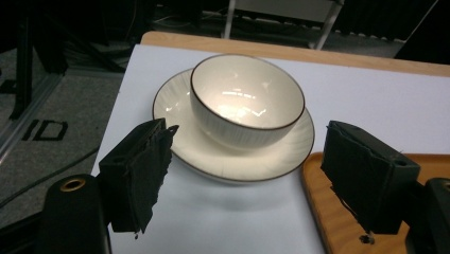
> Is the bowl's width bigger than 47 millimeters?
yes
